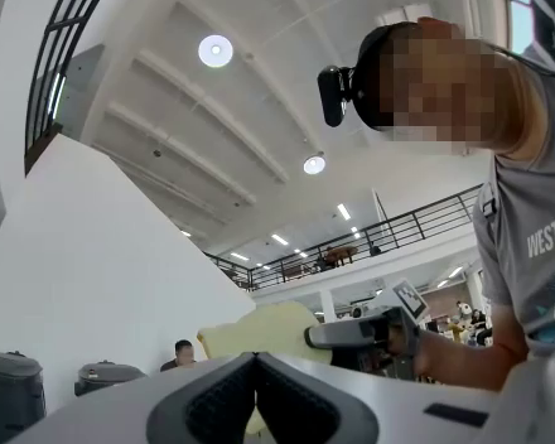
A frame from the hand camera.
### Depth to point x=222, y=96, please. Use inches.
around 170.9 in

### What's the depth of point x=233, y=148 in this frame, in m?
around 5.506 m

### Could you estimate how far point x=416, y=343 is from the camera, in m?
around 0.196 m

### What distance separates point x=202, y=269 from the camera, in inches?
around 110.9 in

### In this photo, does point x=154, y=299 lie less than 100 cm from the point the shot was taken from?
no

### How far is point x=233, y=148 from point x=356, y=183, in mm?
around 3894 mm

